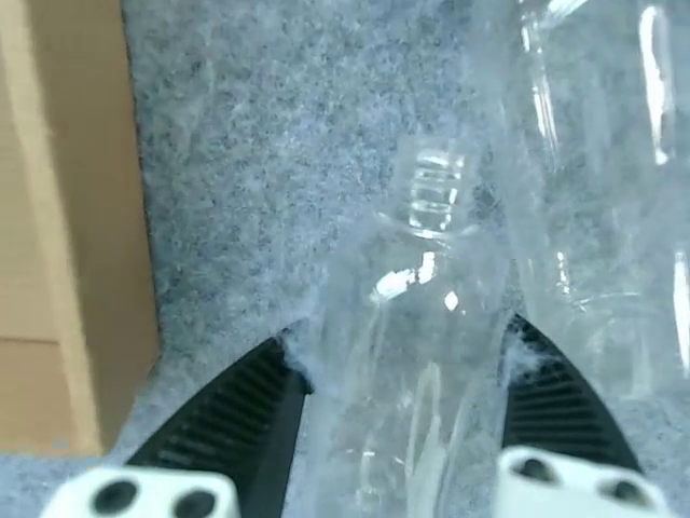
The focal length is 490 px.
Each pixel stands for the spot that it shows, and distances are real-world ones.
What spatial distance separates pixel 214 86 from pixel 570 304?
11.7cm

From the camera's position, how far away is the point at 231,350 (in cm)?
15.8

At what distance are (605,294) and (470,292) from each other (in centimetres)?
4.0

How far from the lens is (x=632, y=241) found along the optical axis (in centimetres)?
13.5

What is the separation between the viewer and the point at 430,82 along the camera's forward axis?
121mm

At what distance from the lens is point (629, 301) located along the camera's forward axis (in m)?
0.142

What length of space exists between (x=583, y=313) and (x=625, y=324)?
1.3 centimetres

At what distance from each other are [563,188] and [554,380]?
0.055 meters

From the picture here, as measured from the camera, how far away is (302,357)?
11.6 centimetres

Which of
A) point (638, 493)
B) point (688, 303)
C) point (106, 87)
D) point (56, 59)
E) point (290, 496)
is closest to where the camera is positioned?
point (638, 493)

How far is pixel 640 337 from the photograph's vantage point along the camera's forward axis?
14.7 cm

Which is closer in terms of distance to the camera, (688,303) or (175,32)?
(175,32)

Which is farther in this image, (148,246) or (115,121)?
(148,246)

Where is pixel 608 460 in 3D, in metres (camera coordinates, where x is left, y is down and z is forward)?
(-0.043, 0.033, 0.080)

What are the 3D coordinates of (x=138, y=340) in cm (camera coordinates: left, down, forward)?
(5.8, 2.3, 13.8)

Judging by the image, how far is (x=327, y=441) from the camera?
16.5 cm

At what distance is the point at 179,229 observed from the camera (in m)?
0.141
